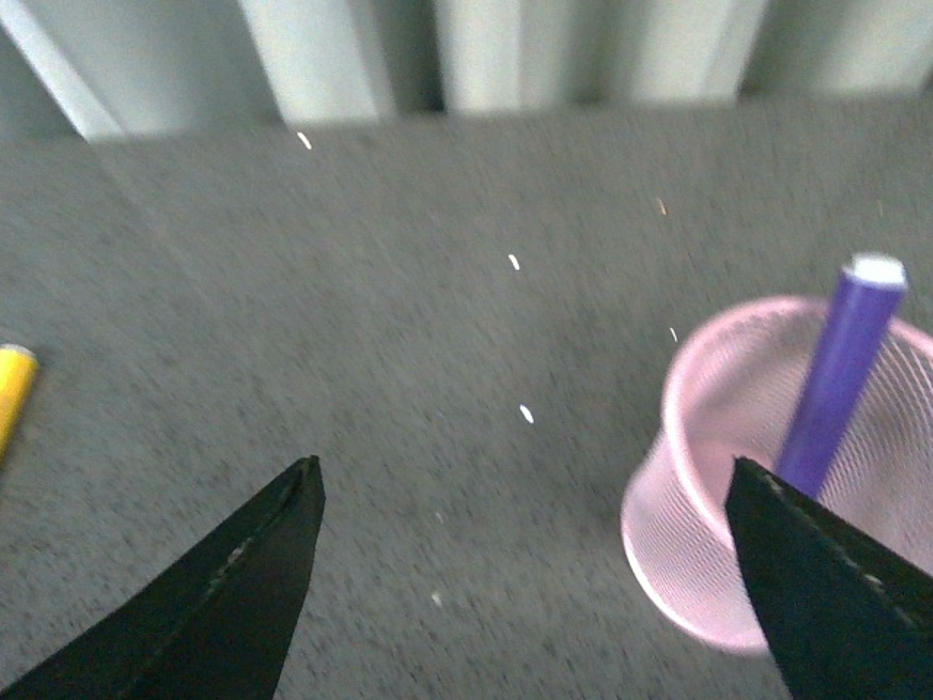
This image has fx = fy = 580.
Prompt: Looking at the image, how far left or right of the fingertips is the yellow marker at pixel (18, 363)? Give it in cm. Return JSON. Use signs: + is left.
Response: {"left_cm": 23.0}

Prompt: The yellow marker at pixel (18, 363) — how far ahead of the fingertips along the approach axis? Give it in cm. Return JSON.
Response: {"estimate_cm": 16.8}

